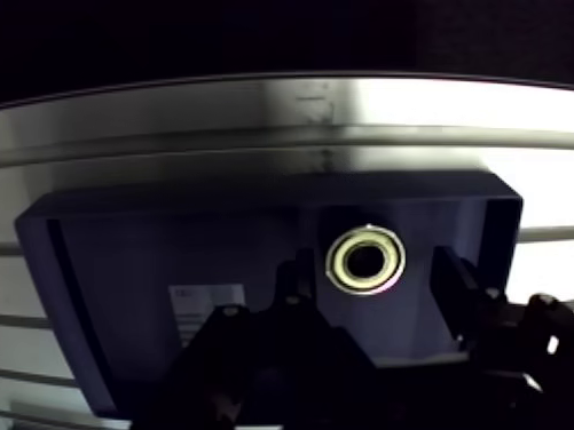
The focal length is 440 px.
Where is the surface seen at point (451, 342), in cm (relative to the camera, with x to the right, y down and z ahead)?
(8.8, 6.8, 21.6)

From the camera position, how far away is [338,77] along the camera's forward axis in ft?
0.549

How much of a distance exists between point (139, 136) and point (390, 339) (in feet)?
0.511

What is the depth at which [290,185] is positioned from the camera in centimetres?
17.4

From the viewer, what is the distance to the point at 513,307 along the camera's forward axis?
129 millimetres

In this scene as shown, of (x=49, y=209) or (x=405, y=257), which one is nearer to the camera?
(x=49, y=209)

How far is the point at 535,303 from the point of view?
123mm

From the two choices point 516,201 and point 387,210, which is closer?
point 516,201

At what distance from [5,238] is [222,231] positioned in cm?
12.3

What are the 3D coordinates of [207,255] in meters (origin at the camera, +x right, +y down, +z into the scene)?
(-0.035, 0.018, 0.194)

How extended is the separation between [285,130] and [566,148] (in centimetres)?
13.5

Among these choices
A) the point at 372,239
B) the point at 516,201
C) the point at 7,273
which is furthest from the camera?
the point at 7,273

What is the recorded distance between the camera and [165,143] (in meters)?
0.182

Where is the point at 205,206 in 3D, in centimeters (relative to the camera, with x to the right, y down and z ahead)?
(-3.0, -0.3, 16.3)

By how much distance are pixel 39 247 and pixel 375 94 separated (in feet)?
0.508

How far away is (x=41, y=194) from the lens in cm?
18.9

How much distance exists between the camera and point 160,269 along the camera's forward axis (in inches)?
7.79

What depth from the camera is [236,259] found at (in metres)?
0.195

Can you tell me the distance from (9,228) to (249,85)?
0.475ft

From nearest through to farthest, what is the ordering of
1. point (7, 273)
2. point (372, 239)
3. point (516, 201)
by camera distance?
point (516, 201) → point (372, 239) → point (7, 273)

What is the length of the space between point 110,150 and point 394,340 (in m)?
0.166

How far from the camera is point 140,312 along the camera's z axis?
0.686 ft

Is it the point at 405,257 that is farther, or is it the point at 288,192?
the point at 405,257
